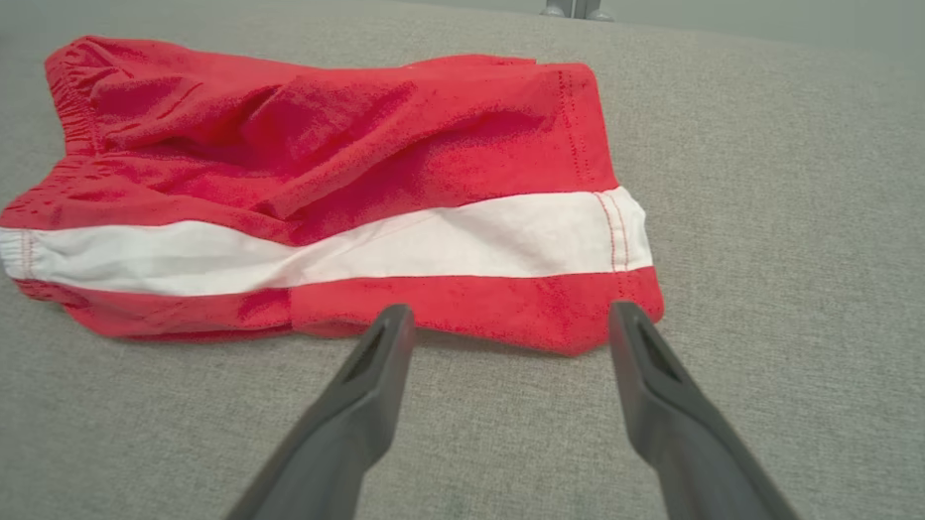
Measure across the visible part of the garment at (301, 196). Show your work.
Physical span ≈ 29.1 cm
Endpoints: (36, 184), (645, 213)
Apparent span = sqrt((645 - 36)^2 + (213 - 184)^2) = 610 px
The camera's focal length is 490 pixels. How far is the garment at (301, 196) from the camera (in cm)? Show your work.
Depth = focal length * physical span / apparent span = 490 * 29.1 / 610 = 23.4 cm
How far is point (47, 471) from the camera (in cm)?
20.2
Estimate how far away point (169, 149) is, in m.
0.260
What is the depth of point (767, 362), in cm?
21.9
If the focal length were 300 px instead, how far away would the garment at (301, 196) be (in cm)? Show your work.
Depth = focal length * physical span / apparent span = 300 * 29.1 / 610 = 14.3 cm
